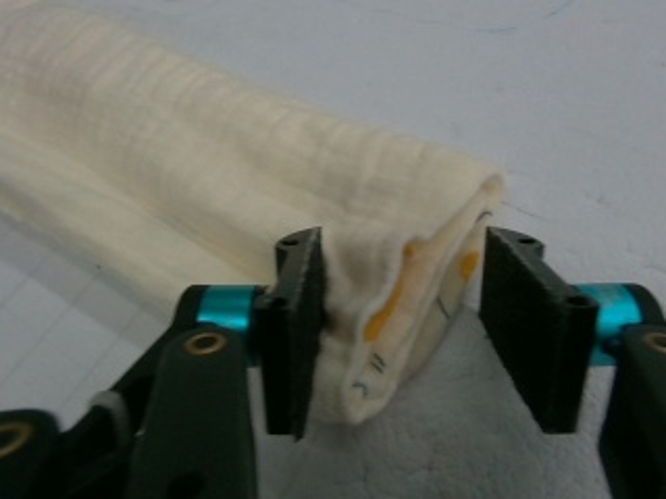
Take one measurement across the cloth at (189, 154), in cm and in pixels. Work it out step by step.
True size ≈ 6.5 cm
Opposite edges: (137, 292), (221, 71)
Size in the image = √((221 - 137)² + (292 - 71)²) = 236 px
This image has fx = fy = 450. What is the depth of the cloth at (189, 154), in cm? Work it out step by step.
Distance from the camera = focal length · true size / size in the image = 450 · 6.5 / 236 = 12.4 cm
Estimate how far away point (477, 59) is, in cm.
15.1
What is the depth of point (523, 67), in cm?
14.6
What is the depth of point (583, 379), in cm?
6.9
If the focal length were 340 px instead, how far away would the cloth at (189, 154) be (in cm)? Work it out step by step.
Distance from the camera = focal length · true size / size in the image = 340 · 6.5 / 236 = 9.4 cm
